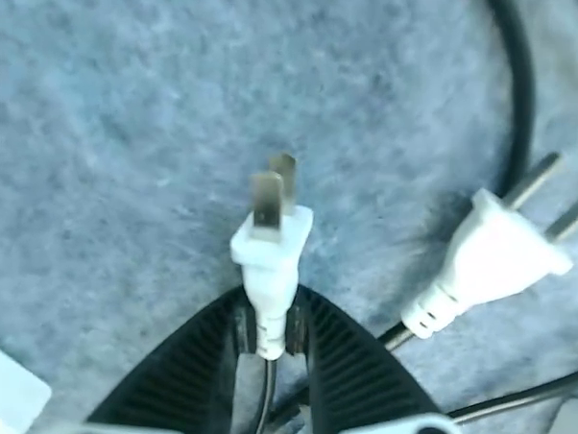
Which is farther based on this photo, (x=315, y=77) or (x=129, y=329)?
(x=129, y=329)

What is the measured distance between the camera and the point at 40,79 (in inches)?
3.83

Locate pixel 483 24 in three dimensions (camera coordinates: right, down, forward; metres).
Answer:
(0.041, -0.040, 0.090)

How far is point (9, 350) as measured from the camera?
0.127 meters

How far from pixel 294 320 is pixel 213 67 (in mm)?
63

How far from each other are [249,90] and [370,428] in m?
0.072

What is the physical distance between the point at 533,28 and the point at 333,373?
0.084 meters

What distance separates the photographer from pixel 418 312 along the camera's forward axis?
0.109 meters

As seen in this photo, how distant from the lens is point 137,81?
0.097 m

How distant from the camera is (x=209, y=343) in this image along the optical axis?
0.100 meters

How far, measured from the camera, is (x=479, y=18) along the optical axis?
3.52 inches

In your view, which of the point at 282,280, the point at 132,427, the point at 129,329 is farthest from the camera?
the point at 129,329

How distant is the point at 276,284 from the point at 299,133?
0.116 ft

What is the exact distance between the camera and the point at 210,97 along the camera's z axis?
0.097m

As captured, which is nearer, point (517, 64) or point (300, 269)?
point (517, 64)

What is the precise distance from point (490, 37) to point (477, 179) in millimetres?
31

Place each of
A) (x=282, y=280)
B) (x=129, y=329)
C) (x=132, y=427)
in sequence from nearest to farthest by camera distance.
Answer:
(x=132, y=427) → (x=282, y=280) → (x=129, y=329)

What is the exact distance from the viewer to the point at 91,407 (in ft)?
0.444

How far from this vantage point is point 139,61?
95mm

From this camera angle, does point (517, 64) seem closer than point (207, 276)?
Yes

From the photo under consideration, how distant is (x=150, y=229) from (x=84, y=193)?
0.017 metres

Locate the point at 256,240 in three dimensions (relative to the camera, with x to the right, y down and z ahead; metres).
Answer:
(-0.007, 0.005, 0.096)

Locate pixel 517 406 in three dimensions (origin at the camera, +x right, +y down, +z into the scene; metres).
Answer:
(0.066, 0.055, 0.123)
